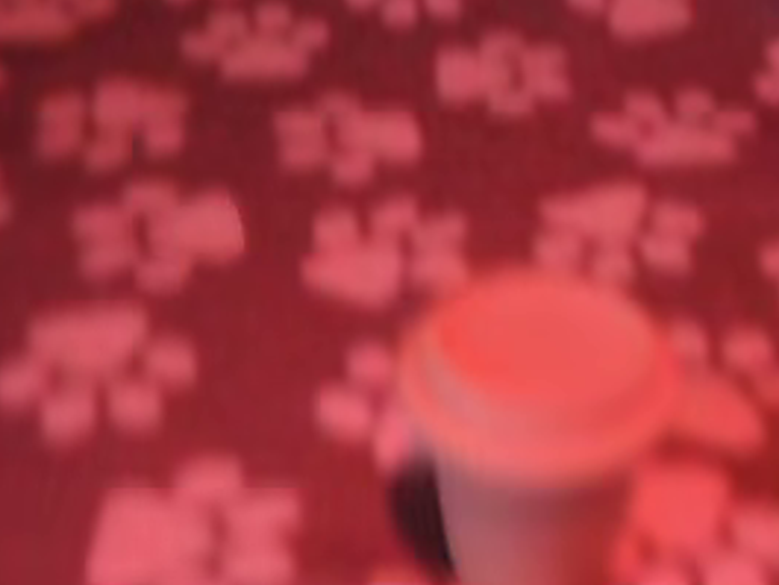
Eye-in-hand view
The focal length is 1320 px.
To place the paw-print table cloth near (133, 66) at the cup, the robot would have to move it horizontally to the right in the image.
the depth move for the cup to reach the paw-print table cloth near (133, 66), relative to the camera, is farther
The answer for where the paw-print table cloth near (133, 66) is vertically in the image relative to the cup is up.
